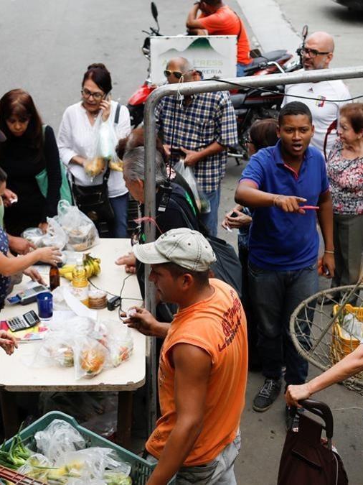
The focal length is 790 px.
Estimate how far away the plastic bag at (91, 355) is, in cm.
431.6
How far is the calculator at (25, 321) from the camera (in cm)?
475.0
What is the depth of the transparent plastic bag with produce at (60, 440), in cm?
391.4
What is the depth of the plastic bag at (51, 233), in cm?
560.9
